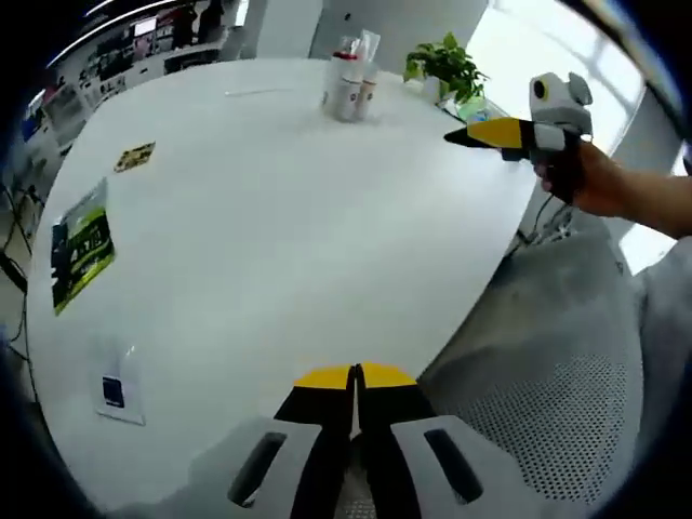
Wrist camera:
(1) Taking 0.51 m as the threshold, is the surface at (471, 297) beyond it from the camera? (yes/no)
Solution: No.
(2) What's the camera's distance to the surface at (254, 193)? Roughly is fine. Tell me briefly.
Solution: Roughly 0.21 m from the viewpoint.
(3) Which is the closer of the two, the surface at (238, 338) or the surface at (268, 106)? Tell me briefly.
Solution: That's the surface at (238, 338).
